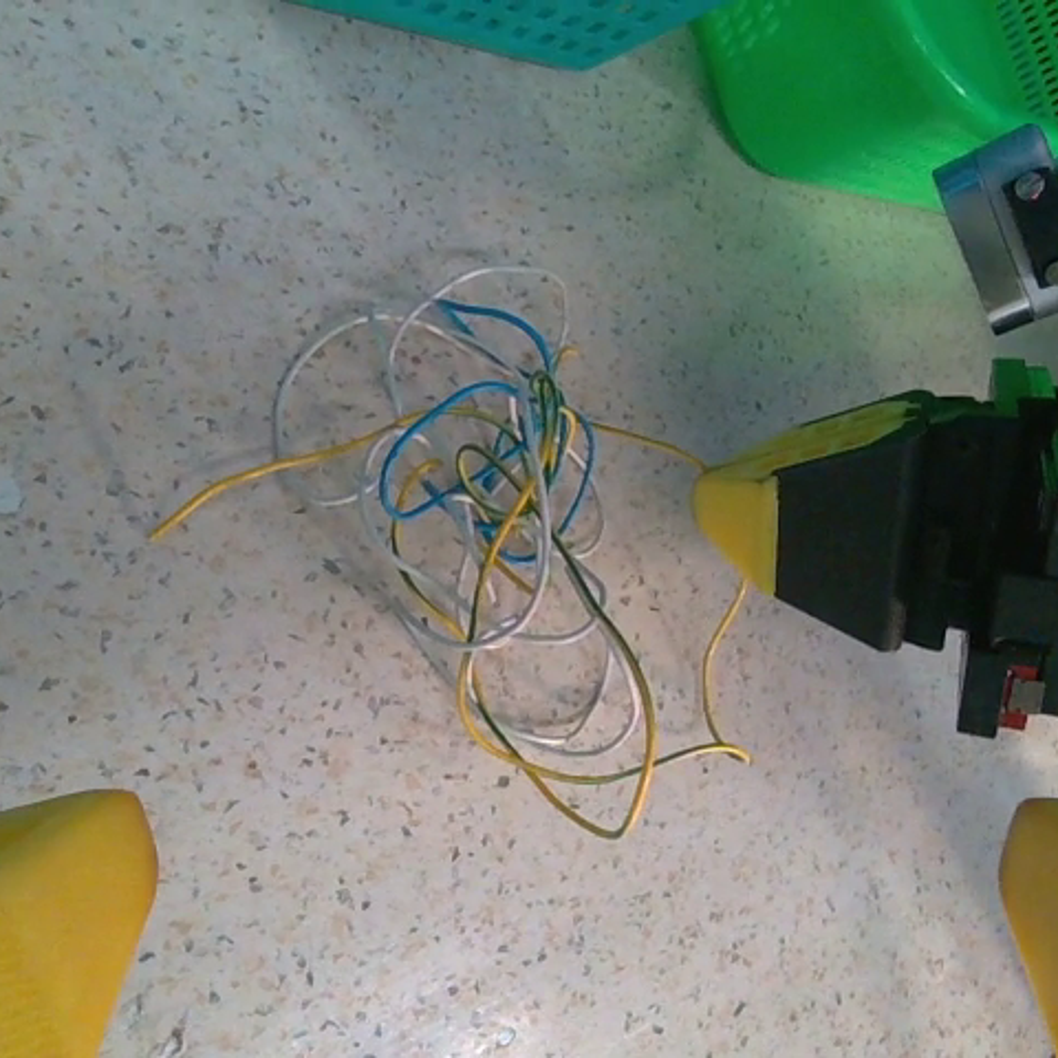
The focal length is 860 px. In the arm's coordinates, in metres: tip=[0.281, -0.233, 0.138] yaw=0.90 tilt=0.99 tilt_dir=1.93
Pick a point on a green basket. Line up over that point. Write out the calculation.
Green basket: at (843, 93)
Going straight down, the gripper lands at: (223, 823)
Error right in the picture ~ 0.167 m
Error up in the picture ~ 0.254 m
Picture right, in the arm's axes = (cos(yaw), sin(yaw)) = (cos(0.90), sin(0.90)) = (0.622, 0.783)
Picture up, in the arm's axes = (-sin(yaw), cos(yaw)) = (-0.783, 0.622)
Move = error right * picture right + error up * picture up = 0.167 * (0.622, 0.783) + 0.254 * (-0.783, 0.622) = (-0.095, 0.289) m
New position = tip + move = (0.281, -0.233) + (-0.095, 0.289) = (0.186, 0.056) m
Distance to move = sqrt((-0.095)**2 + 0.289**2) = 0.304 m
Already lined up (within 0.02 m)? 0.304 >= 0.02, so no
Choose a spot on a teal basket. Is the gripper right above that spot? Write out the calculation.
Teal basket: at (574, 34)
Going straight down, the gripper lands at: (223, 823)
Error right in the picture ~ 0.069 m
Error up in the picture ~ 0.244 m
Picture right, in the arm's axes = (cos(yaw), sin(yaw)) = (cos(0.90), sin(0.90)) = (0.622, 0.783)
Picture up, in the arm's axes = (-sin(yaw), cos(yaw)) = (-0.783, 0.622)
Move = error right * picture right + error up * picture up = 0.069 * (0.622, 0.783) + 0.244 * (-0.783, 0.622) = (-0.148, 0.206) m
New position = tip + move = (0.281, -0.233) + (-0.148, 0.206) = (0.133, -0.027) m
Distance to move = sqrt((-0.148)**2 + 0.206**2) = 0.254 m
Lined up (within 0.02 m)? 0.254 >= 0.02, so no
